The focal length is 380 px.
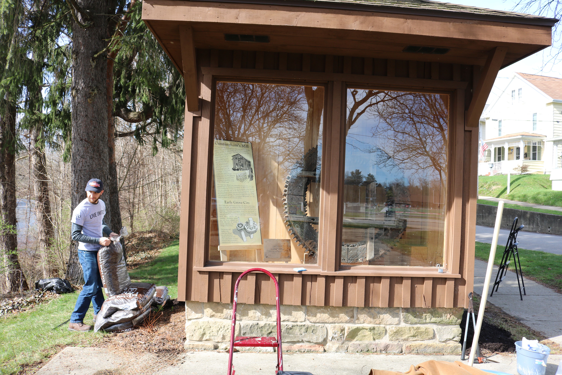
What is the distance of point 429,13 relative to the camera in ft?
10.9

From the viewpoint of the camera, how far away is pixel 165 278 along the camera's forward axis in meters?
8.08

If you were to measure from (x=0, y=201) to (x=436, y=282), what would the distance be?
402 inches

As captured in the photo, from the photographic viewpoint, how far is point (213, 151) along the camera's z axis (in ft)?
13.6

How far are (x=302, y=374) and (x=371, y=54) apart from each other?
120 inches

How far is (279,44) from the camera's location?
3.73m

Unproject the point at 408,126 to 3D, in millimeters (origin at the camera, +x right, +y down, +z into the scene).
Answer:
(1493, -712, 4422)

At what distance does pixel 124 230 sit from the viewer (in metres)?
4.55

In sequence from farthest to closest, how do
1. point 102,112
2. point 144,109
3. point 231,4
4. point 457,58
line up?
point 144,109
point 102,112
point 457,58
point 231,4

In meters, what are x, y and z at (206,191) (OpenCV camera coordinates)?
(-0.78, 0.05, 3.96)

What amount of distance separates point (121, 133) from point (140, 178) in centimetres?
491

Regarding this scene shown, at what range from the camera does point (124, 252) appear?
6559mm

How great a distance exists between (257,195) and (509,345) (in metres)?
3.32

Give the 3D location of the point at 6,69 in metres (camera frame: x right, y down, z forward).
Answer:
(-4.46, -1.92, 6.15)

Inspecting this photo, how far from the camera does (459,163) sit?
405 cm

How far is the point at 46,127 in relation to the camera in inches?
349

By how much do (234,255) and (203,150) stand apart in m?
1.21

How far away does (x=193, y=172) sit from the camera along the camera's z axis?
3955 millimetres

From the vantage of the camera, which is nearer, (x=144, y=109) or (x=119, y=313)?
(x=119, y=313)

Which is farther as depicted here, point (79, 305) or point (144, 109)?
point (144, 109)

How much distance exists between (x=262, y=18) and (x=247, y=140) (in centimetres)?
156

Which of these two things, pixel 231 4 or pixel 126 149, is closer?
pixel 231 4

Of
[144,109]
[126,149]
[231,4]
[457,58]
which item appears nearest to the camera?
[231,4]
